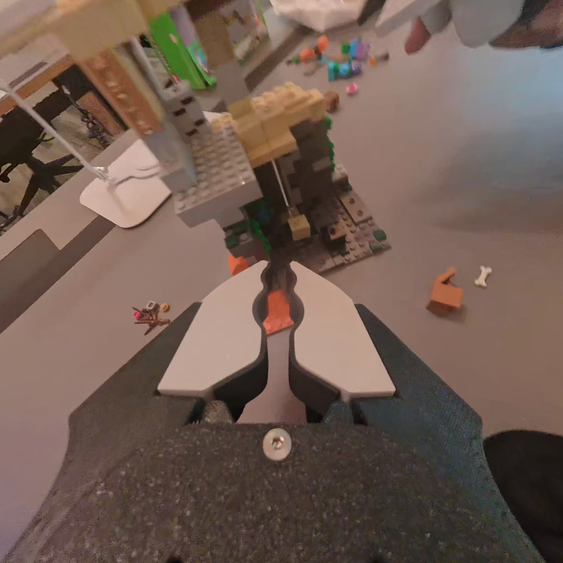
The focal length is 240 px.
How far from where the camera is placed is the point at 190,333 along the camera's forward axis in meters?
0.08

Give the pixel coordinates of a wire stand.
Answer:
[125, 195]

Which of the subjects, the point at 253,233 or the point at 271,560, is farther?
the point at 253,233

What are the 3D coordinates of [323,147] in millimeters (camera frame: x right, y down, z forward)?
(34, -109, 193)

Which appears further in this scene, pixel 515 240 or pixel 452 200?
pixel 452 200

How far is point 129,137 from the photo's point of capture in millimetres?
412

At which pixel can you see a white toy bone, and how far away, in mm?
[483,275], 165 mm

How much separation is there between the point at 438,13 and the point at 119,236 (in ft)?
1.17

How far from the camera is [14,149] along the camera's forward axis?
4.375ft

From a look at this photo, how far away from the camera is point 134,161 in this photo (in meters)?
0.34

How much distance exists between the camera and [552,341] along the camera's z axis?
0.14 m

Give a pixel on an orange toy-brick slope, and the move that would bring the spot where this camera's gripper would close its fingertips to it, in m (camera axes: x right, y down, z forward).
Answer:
[278,310], offset (-0.001, 0.033, 0.049)

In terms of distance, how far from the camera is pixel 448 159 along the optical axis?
0.22 m

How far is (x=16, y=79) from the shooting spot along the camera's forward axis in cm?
105.7

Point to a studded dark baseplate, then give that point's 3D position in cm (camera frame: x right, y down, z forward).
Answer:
(356, 231), at (6.6, -4.4, 20.9)

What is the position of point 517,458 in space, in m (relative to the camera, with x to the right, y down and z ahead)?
(0.112, 0.084, 0.112)

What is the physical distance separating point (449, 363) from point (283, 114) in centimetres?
18.8

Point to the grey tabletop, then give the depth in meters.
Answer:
(456, 182), 0.207 meters

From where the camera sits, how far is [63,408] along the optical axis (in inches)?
8.04

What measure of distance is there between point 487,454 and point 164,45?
2.016ft

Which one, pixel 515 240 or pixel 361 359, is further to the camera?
pixel 515 240

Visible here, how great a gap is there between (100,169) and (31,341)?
23.1 centimetres
